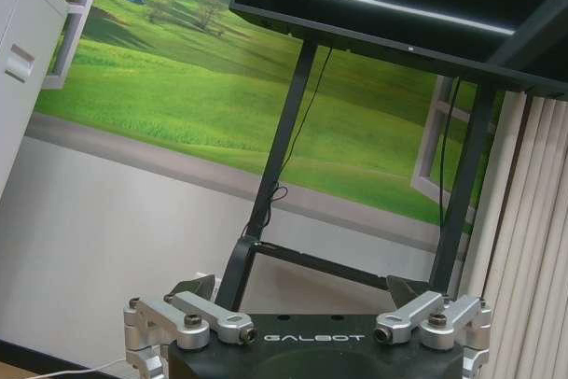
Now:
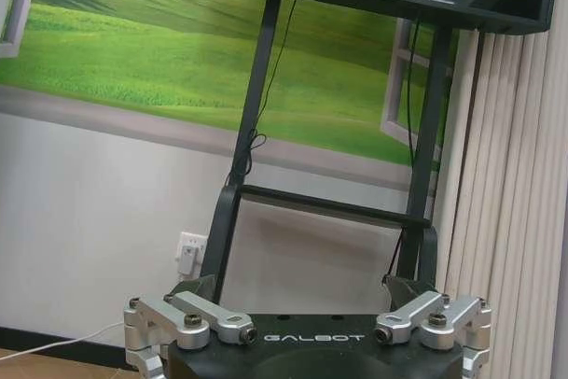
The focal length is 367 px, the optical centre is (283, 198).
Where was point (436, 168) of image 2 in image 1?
[468, 230]
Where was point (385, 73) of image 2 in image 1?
[421, 125]
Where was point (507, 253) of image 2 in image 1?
[540, 337]
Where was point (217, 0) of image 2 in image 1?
[254, 42]
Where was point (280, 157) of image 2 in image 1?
[303, 205]
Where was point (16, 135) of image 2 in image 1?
[52, 163]
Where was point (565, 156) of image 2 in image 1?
out of view
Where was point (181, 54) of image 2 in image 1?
[214, 94]
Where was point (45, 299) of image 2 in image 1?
[62, 324]
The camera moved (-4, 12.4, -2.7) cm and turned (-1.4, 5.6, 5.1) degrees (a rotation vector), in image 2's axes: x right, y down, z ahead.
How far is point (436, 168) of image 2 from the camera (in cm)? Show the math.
Same point in image 1: (468, 230)
Lens distortion: small
Without the rotation = (468, 230) rotated by (1.4, -5.6, -5.1) degrees = (426, 206)
Disparity in y = 206 - 168 = 38 px
Pixels from centre = 206 - 198 = 8 px
Depth = (focal length · move down - pixels from centre · move ahead) / disparity = (367 · 12.4 - 8 · (-2.7)) / 38 = (4550.8 - (-21.6)) / 38 = 4572.4 / 38 = 120.3 cm
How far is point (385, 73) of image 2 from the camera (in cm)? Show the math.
Same point in image 1: (421, 125)
Lens distortion: small
Without the rotation = (421, 125) rotated by (1.4, -5.6, -5.1) degrees = (375, 108)
Disparity in y = 108 - 73 = 35 px
Pixels from centre = 108 - 198 = -90 px
Depth = (focal length · move down - pixels from centre · move ahead) / disparity = (367 · 12.4 - (-90) · (-2.7)) / 35 = (4550.8 - 243) / 35 = 4307.8 / 35 = 123.1 cm
